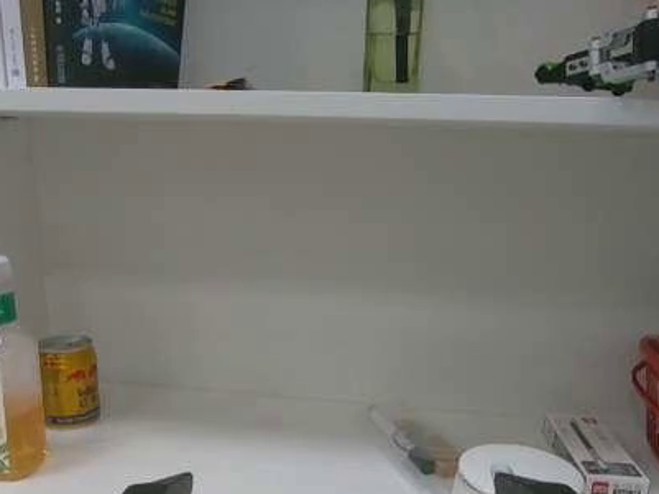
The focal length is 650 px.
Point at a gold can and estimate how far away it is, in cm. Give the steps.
Pixel: (66, 360)
Endpoints: (66, 335), (73, 423)
Size in pixels = √((73 - 66)² + (423 - 335)²) = 88 px
Real size ≈ 9.7 cm
Distance from the camera = focal length × real size / size in pixels = 650 × 9.7 / 88 = 71.6 cm
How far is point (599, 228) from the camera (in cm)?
70.3
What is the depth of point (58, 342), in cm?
70.9
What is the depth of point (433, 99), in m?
0.470
